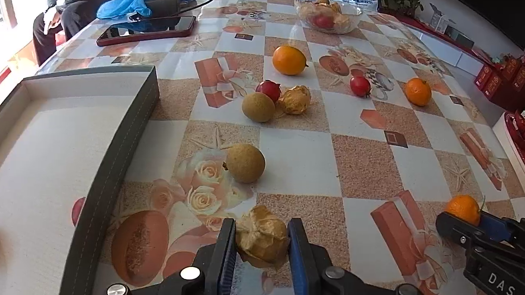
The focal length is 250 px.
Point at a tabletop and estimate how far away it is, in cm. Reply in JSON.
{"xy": [367, 147], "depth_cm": 21.1}
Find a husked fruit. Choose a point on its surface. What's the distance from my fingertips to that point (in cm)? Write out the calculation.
Where the fingertips would meet: pixel (260, 229), depth ≈ 13.1 cm
Husked fruit: pixel (262, 242), depth ≈ 9.9 cm
Ahead = object depth − fingertip depth = 9.9 − 13.1 = -3.2 cm
Right of the fingertips ≈ 0.1 cm
Down from the fingertips ≈ -0.3 cm
Distance = √(ahead² + right² + down²) = √((-3.2)² + 0.1² + (-0.3)²) = 3.2 cm
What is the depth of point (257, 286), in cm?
13.3
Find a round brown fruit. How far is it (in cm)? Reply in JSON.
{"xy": [245, 162], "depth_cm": 16.3}
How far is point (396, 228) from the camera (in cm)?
16.4
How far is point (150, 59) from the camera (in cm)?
27.0
